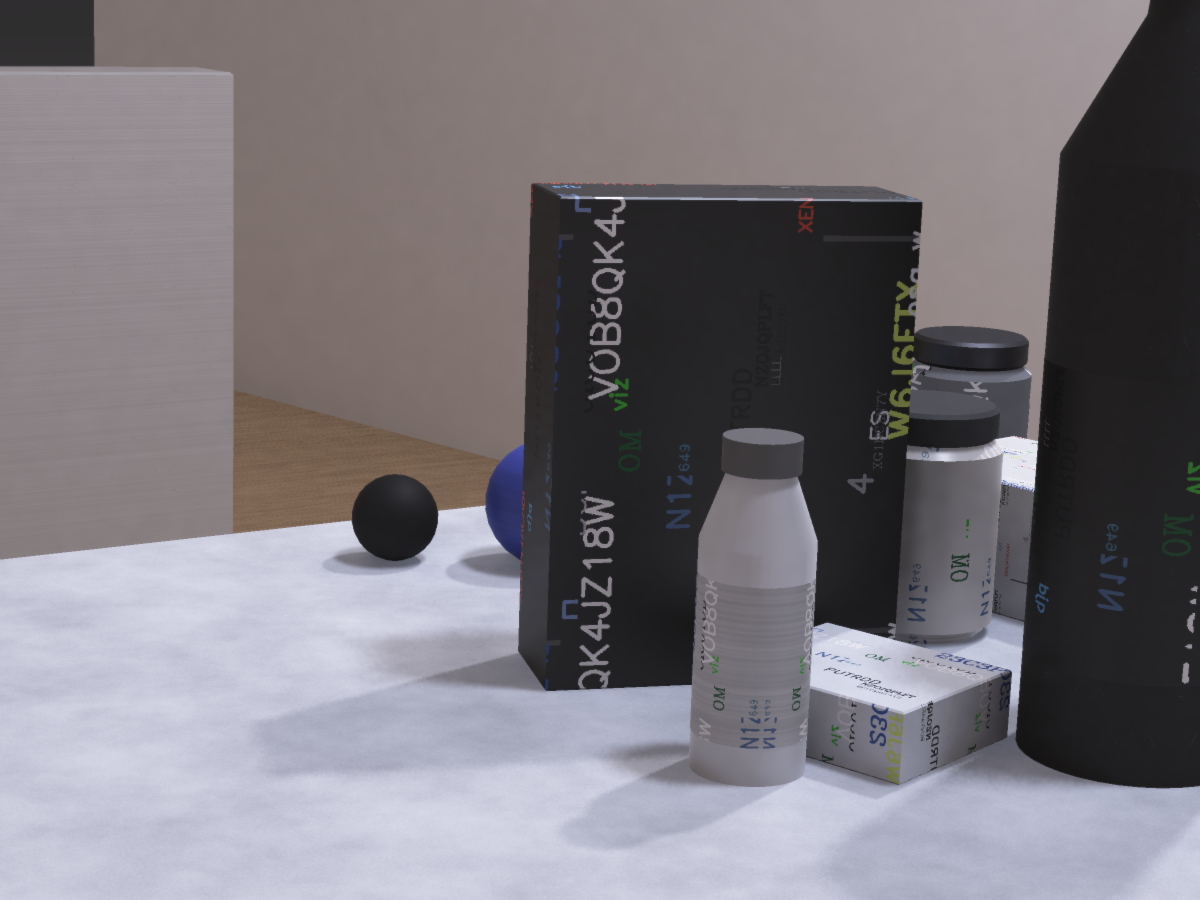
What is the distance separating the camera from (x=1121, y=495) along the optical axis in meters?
0.851

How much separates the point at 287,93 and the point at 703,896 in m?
4.739

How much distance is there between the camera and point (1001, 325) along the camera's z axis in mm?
3973

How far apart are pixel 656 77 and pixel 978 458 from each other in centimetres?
353.5

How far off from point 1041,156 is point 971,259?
22.9cm

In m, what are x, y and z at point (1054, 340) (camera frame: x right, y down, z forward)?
(0.171, -0.041, 0.870)

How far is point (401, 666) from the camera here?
0.985 metres

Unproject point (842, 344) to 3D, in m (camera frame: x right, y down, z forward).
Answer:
(0.101, -0.044, 0.957)

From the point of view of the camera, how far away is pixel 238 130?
5486mm

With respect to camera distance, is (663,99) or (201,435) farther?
(663,99)

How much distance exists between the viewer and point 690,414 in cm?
94.7

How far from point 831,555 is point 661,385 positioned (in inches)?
4.22

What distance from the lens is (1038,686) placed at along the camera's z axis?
890 mm

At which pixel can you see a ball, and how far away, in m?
(395,517), 1.131 m

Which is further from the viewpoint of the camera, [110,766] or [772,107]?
[772,107]

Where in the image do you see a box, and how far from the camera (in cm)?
(689, 364), 94.2 cm

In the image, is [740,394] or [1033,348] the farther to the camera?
[1033,348]

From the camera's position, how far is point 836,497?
38.21 inches

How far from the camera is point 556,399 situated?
93.2cm
